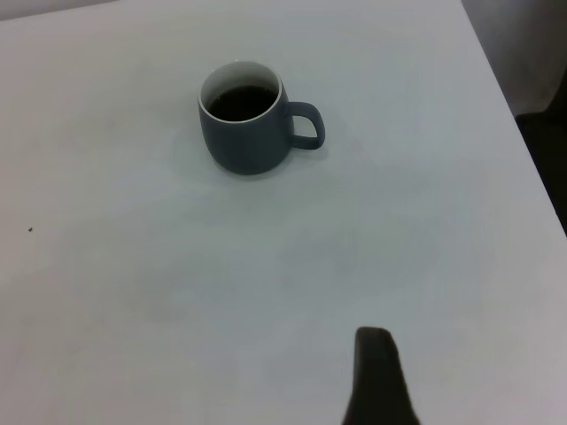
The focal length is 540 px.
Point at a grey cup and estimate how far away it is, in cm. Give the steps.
Position in the image: (249, 134)
Endpoints: (233, 63), (278, 164)
Apparent size = sqrt((278 - 233)**2 + (164 - 63)**2) = 111 px
Physical size ~ 11.3 cm
Depth = focal length * physical size / apparent size = 540 * 11.3 / 111 = 55.0 cm
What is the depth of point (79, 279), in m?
0.520
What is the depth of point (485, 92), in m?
0.606
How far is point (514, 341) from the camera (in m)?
0.467
